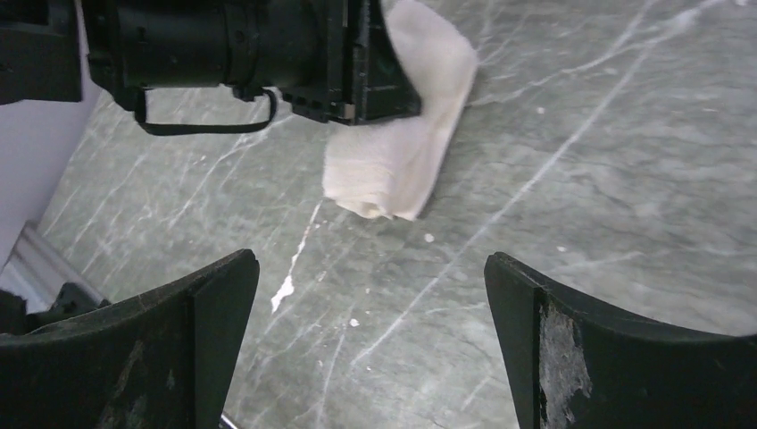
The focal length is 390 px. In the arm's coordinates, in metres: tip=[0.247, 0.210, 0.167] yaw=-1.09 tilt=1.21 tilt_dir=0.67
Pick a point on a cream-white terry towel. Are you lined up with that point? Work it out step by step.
Cream-white terry towel: at (385, 156)
Where the gripper would land if lowered straight down: (473, 295)
Offset right in the picture ≈ -0.050 m
Offset up in the picture ≈ 0.103 m
Picture right, in the arm's axes = (cos(yaw), sin(yaw)) = (cos(-1.09), sin(-1.09)) = (0.462, -0.887)
Picture up, in the arm's axes = (-sin(yaw), cos(yaw)) = (0.887, 0.462)
Move = offset right × picture right + offset up × picture up = -0.050 × (0.462, -0.887) + 0.103 × (0.887, 0.462) = (0.068, 0.092) m
Target = tip + move = (0.247, 0.210) + (0.068, 0.092) = (0.315, 0.302) m
Distance to move = √(0.068² + 0.092²) = 0.114 m
Lined up (within 0.02 m)? 0.114 ≥ 0.02, so no
